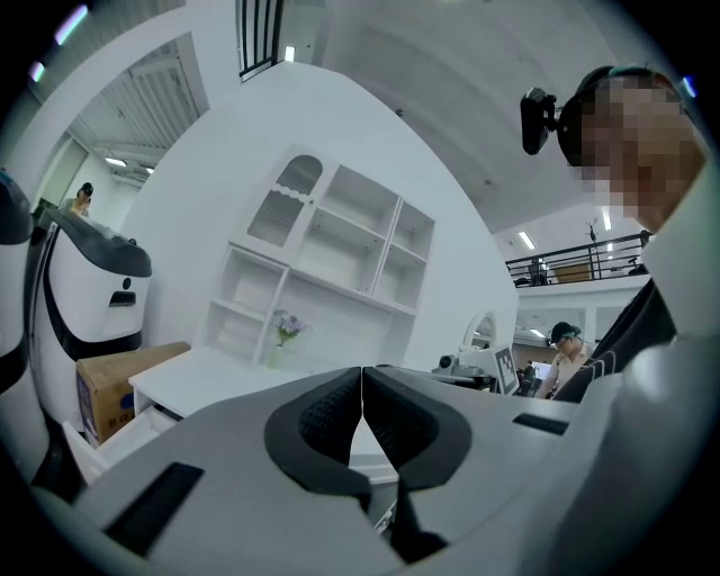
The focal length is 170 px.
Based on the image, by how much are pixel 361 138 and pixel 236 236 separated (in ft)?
4.518

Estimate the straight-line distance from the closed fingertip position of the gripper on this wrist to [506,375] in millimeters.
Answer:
191

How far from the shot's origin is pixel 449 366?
0.690 ft

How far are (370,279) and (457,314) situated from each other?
3.206 feet

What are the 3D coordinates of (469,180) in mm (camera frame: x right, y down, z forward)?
(3063, -3042, 3831)

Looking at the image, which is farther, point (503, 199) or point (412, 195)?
point (503, 199)

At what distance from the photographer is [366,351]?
42.20 inches

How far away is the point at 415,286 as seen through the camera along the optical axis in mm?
1014

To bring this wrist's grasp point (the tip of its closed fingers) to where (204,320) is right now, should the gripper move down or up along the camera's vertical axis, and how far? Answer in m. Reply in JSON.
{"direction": "down", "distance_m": 0.085}

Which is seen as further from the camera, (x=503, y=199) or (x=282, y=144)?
(x=503, y=199)

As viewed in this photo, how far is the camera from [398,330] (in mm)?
1028

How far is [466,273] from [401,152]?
1340 mm

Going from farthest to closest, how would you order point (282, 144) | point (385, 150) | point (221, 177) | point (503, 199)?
point (503, 199) → point (385, 150) → point (282, 144) → point (221, 177)

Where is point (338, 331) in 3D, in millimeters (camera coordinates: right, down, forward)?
(-139, 265, 1025)

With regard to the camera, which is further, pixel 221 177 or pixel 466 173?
pixel 466 173

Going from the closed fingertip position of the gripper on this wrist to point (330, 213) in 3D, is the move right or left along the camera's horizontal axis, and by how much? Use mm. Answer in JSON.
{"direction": "left", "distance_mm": 163}

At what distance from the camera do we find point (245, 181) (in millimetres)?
890

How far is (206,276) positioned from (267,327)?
1.799ft

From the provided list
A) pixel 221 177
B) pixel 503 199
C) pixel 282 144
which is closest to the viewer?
pixel 221 177

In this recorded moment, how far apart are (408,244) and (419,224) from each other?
17.3 centimetres

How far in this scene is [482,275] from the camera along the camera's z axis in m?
1.578

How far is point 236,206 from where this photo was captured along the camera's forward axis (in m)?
0.865

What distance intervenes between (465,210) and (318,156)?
1.597 meters

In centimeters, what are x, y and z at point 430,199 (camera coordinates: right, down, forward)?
(64.6, -82.7, 141.2)

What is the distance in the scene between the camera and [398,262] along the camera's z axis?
1.142 meters

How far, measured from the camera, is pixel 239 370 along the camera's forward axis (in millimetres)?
607

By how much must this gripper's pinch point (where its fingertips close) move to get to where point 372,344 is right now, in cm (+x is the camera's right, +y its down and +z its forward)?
(7.3, 32.1, 98.3)
